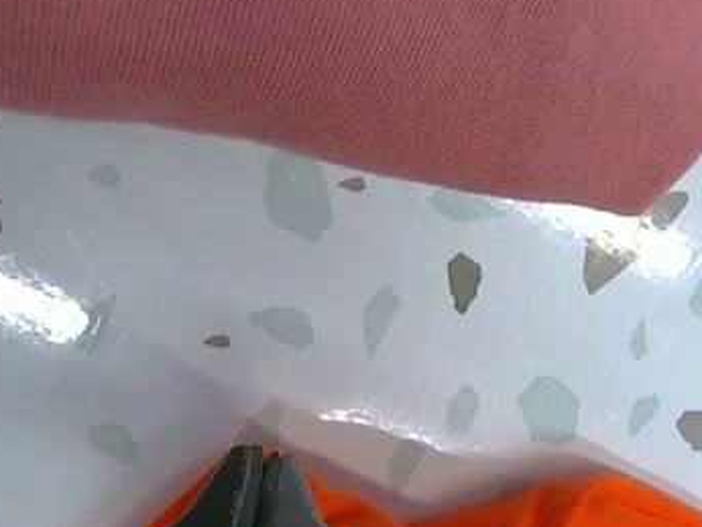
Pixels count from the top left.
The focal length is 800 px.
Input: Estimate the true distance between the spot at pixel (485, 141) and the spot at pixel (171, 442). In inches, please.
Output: 4.0 in
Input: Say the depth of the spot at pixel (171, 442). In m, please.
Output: 0.164 m
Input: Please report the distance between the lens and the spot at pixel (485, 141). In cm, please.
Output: 9.8 cm
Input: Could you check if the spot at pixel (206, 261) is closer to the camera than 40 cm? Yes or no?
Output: Yes
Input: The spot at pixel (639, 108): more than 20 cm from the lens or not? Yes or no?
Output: No
